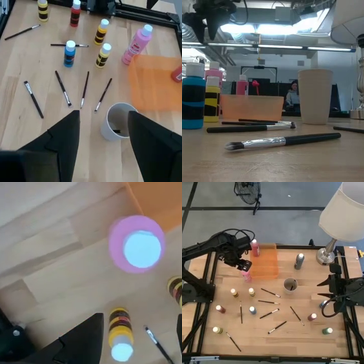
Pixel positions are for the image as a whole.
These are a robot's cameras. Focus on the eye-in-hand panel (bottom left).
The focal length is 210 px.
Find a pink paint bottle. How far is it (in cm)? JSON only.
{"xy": [136, 244], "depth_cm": 15.2}
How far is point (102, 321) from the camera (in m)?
0.100
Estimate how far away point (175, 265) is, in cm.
32.7
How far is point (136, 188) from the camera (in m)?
0.289
